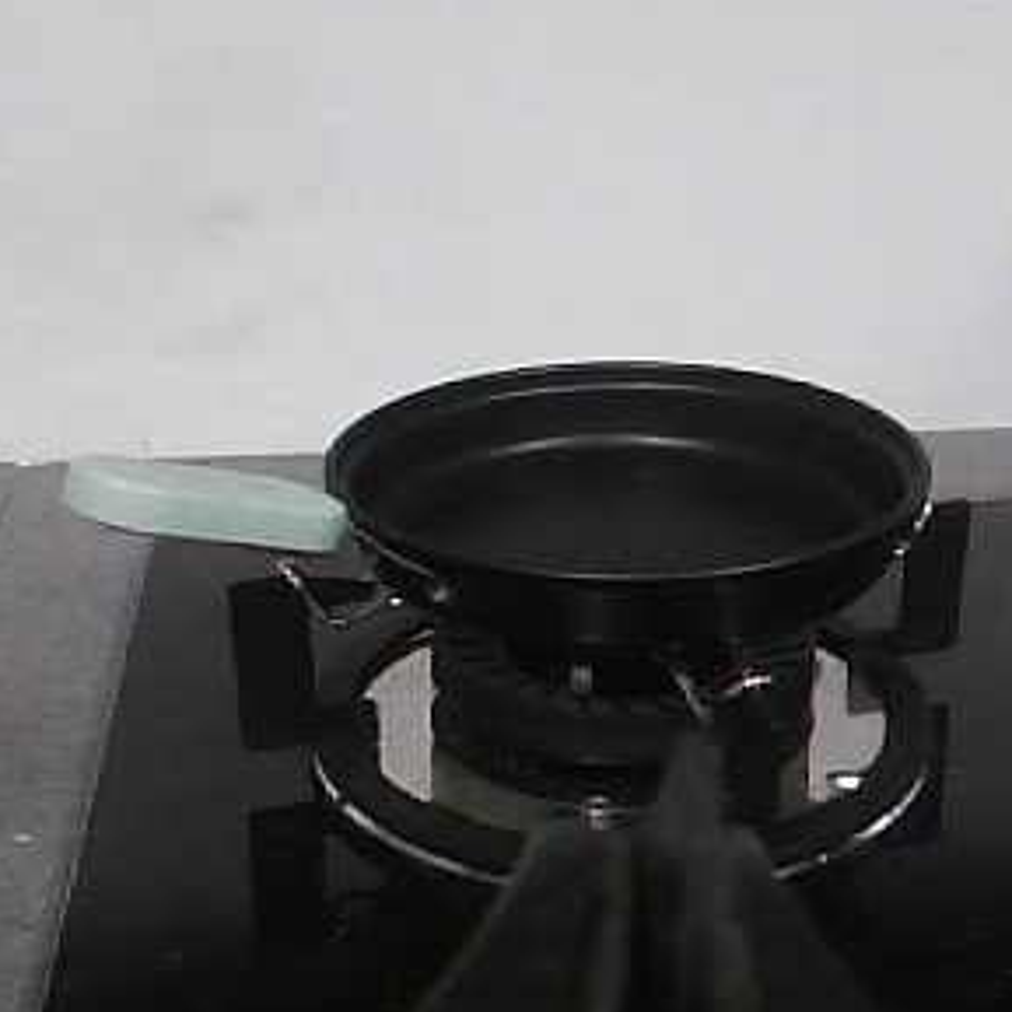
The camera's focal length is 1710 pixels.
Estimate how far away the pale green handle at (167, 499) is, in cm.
37.9
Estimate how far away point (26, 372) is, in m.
0.70
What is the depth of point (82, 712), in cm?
51.8
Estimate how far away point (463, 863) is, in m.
0.43
